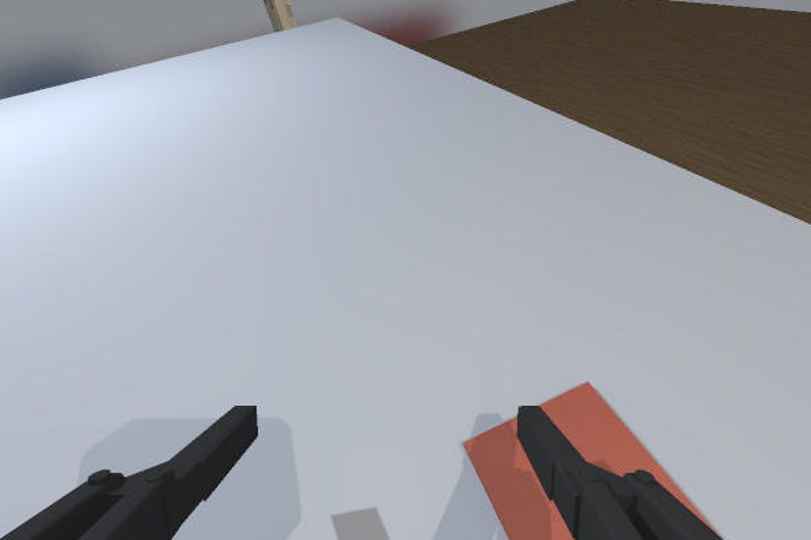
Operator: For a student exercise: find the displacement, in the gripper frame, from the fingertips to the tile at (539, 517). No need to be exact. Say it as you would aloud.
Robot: Right fifty-nine millimetres; down thirty-three millimetres; back eleven millimetres
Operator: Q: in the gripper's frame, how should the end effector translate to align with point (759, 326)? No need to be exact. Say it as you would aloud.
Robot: Right one hundred eighty-nine millimetres; up twenty-eight millimetres
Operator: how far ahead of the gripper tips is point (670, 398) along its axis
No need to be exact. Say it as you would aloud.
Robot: Twenty millimetres
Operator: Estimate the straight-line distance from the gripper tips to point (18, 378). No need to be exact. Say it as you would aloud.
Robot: Two hundred fifty-eight millimetres
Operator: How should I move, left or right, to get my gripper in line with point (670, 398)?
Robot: Right
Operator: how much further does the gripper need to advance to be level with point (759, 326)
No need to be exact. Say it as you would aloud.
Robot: Forty-one millimetres
